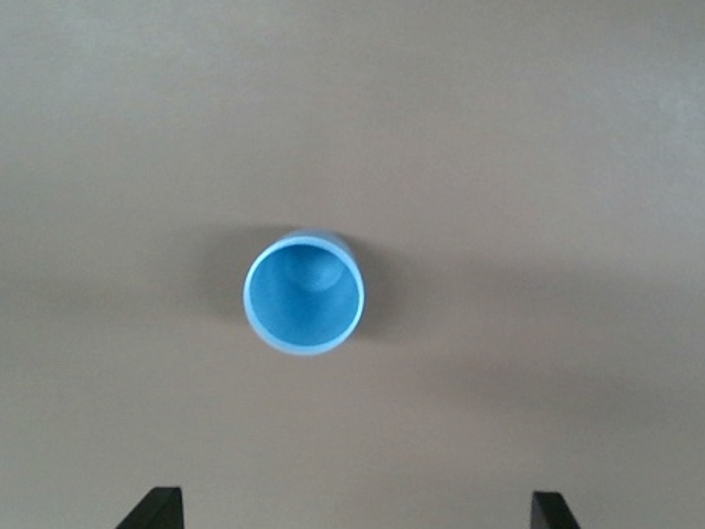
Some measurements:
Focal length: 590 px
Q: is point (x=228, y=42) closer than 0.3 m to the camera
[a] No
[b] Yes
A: [a] No
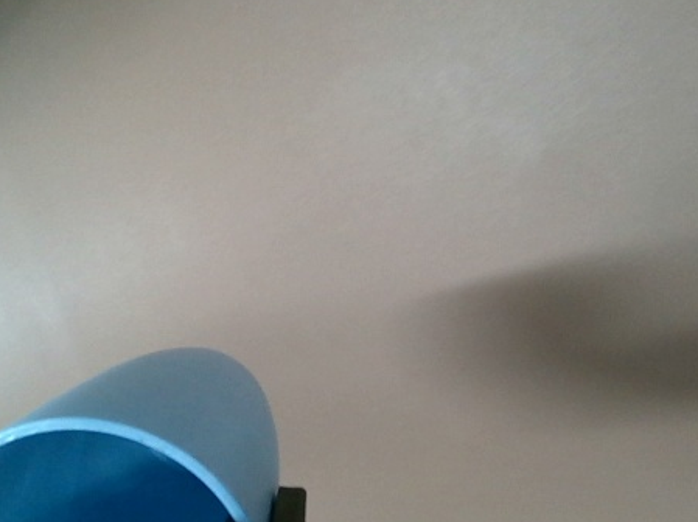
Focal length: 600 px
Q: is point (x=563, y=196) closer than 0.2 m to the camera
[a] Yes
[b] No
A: [b] No
